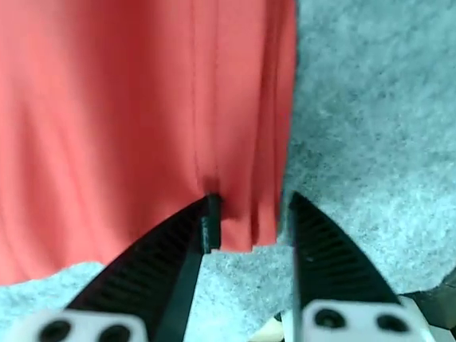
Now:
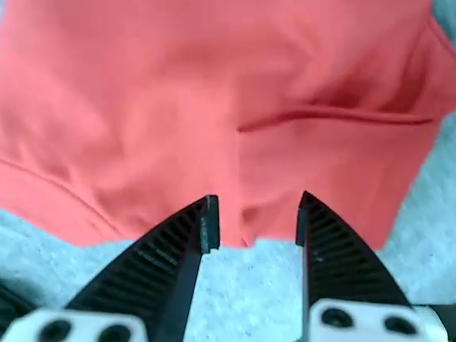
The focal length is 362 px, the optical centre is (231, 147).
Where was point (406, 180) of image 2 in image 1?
[285, 125]
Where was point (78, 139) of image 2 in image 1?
out of view
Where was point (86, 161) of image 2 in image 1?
out of view
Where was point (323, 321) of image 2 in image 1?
on the gripper
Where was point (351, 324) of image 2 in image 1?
on the gripper
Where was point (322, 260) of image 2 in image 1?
on the gripper
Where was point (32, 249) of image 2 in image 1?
out of view
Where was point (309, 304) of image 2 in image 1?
on the gripper
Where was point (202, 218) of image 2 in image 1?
on the gripper
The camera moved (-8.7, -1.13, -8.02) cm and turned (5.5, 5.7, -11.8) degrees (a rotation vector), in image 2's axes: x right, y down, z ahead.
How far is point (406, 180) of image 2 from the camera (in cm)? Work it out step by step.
Same point in image 1: (285, 125)
Lens distortion: small
Corrected for the turn = (285, 125) rotated by (-5.5, -5.7, 11.8) degrees = (249, 167)
Disparity in x = 249 − 406 = -157 px
Pixels from centre = 249 − 231 = 18 px
Depth = (focal length × move right − pixels from centre × move ahead) ÷ disparity = (362 × (-8.7) − 18 × (-8.02)) ÷ (-157) = (-3149.4 − (-144.36)) ÷ (-157) = -3005.04 ÷ (-157) = 19.1 cm
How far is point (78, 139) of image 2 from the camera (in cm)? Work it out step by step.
Same point in image 1: out of view, so can't triangulate
Depth ≈ 15.8 cm
